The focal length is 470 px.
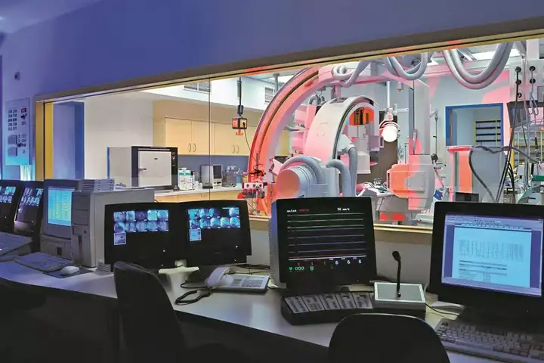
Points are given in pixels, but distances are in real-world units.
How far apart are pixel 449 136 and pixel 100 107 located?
5341 mm

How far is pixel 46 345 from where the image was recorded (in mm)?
3197

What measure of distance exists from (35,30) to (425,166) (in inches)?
123

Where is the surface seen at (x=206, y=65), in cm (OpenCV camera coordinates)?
(-36, -64, 261)

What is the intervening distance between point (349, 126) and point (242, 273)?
2.01 metres

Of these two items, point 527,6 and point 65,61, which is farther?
point 65,61

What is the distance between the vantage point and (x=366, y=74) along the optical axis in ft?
12.6

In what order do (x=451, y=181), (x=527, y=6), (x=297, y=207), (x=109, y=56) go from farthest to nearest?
(x=451, y=181)
(x=109, y=56)
(x=297, y=207)
(x=527, y=6)

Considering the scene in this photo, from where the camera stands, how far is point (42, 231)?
119 inches

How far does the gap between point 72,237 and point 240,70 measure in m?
1.36

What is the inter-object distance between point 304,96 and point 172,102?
345 centimetres

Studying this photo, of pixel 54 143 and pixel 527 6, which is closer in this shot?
pixel 527 6

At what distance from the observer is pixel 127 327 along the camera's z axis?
6.28 feet

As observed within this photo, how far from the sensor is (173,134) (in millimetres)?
6723

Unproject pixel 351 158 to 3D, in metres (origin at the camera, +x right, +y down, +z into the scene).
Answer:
(0.61, -0.18, 3.61)

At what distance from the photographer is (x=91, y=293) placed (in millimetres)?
2168

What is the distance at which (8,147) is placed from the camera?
389 cm

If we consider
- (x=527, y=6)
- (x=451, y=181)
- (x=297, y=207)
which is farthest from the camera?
(x=451, y=181)

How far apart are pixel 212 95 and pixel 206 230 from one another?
14.8 feet

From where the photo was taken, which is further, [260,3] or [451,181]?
[451,181]

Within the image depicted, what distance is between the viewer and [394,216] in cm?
347

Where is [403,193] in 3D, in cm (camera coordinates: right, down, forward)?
(95, 9, 344)

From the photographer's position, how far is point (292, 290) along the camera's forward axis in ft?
6.88
